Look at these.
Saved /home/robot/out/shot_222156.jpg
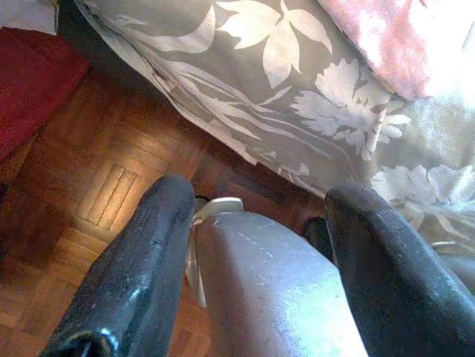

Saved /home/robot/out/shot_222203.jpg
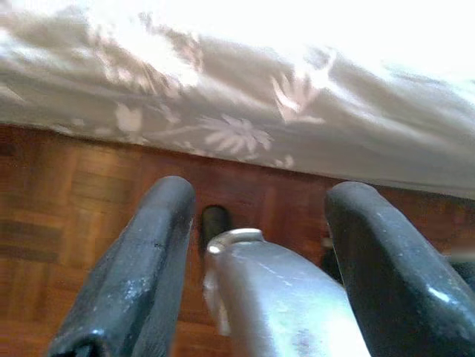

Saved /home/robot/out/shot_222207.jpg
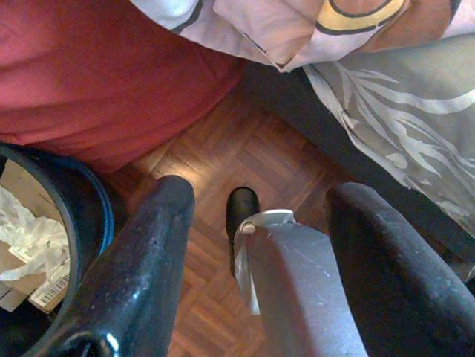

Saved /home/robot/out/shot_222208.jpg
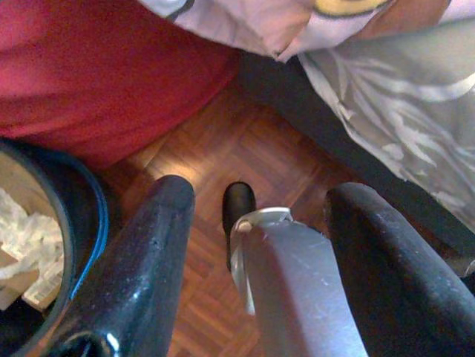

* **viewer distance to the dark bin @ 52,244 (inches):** 18.7
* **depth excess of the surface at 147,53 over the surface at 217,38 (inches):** 2.4
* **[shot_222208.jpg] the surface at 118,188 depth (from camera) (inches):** 24.9
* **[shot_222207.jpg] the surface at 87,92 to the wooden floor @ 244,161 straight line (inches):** 14.5
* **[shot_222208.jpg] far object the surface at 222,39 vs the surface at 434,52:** surface at 222,39
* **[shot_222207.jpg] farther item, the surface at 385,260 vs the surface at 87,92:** surface at 87,92
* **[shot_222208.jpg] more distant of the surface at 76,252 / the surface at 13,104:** surface at 76,252
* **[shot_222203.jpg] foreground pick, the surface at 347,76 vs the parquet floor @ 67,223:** surface at 347,76
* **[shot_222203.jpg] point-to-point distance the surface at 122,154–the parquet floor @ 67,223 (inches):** 7.3
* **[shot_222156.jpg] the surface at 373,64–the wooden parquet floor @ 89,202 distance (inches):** 22.5
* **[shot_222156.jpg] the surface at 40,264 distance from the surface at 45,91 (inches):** 13.5
